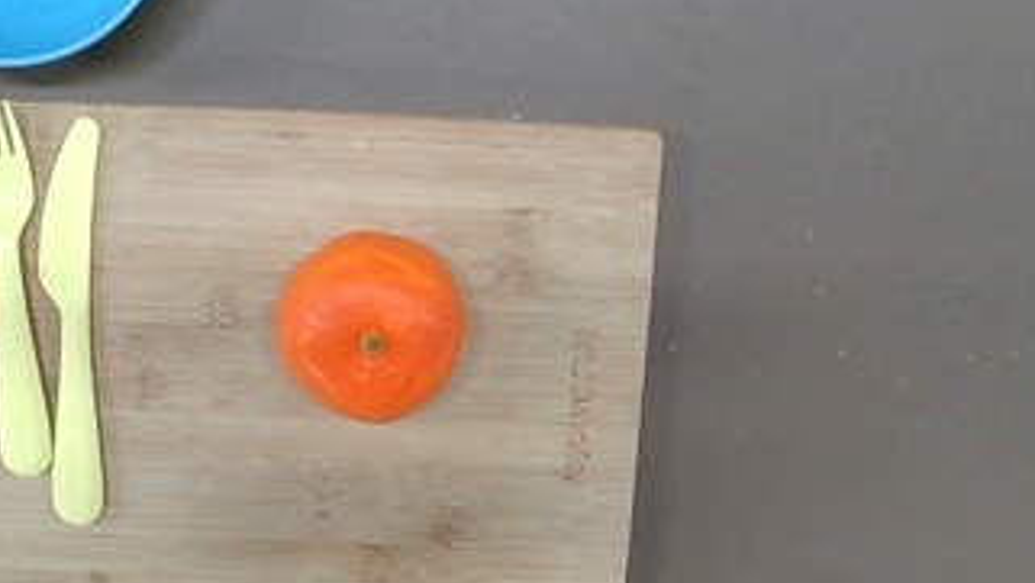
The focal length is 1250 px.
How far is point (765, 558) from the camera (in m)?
0.564
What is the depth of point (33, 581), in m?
0.552
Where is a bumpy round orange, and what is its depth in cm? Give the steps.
Location: (375, 307)
Edge pixels: (307, 390), (439, 258)
Apparent size = sqrt((439 - 307)^2 + (390 - 258)^2) = 187 px
Actual size: about 7.2 cm
Depth = focal length * actual size / apparent size = 1250 * 7.2 / 187 = 48.1 cm
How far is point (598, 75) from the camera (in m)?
0.523
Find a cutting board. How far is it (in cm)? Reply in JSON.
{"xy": [275, 526], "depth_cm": 54.9}
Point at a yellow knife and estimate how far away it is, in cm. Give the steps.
Location: (72, 185)
Edge pixels: (68, 130), (74, 523)
Apparent size = sqrt((74 - 68)^2 + (523 - 130)^2) = 393 px
Actual size: about 16.9 cm
Depth = focal length * actual size / apparent size = 1250 * 16.9 / 393 = 53.8 cm
